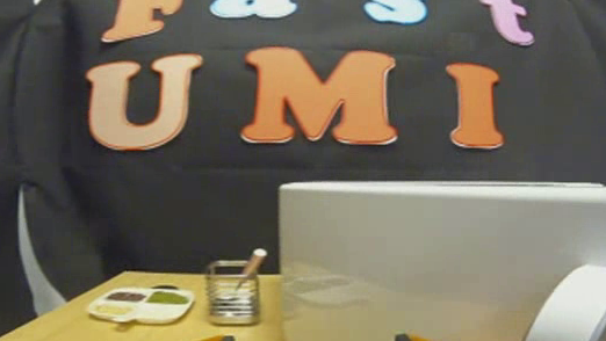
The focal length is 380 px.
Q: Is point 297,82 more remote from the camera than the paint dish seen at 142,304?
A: yep
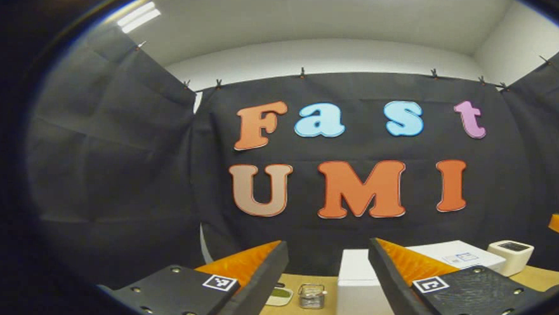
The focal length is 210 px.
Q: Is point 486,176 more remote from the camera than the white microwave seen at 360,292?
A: yep
